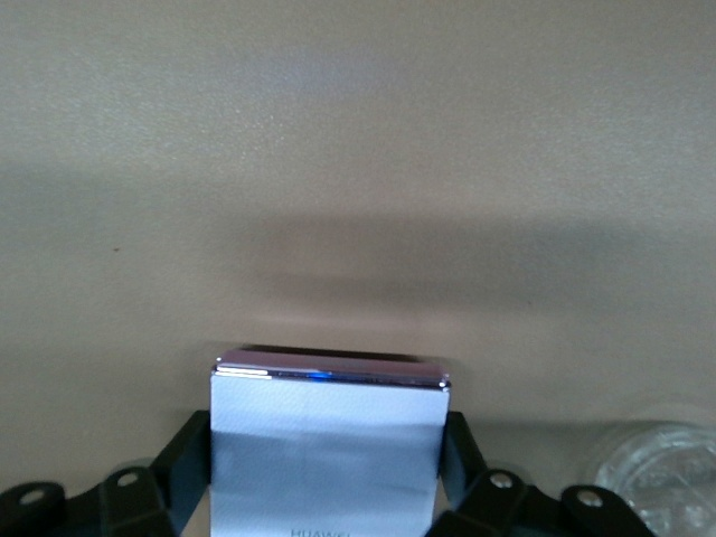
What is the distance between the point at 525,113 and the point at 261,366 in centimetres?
11.3

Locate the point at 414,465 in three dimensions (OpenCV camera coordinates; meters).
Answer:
(0.017, 0.061, 0.134)

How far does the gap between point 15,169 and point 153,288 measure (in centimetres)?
5.5

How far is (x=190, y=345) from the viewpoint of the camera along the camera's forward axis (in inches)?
5.79

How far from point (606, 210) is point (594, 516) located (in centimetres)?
9.4

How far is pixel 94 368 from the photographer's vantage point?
148 mm

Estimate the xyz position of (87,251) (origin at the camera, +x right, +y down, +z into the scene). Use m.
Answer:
(-0.089, -0.006, 0.140)

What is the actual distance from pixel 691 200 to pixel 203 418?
17.8cm

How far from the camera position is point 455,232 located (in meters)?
0.143

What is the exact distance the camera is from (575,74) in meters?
0.134

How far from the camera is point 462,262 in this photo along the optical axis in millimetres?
145

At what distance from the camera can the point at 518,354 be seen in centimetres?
15.1

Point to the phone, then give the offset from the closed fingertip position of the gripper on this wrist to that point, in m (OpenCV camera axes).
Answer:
[327, 432], offset (0.001, -0.010, -0.032)

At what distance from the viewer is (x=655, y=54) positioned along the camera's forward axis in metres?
0.134

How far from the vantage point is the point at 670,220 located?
14.4 cm
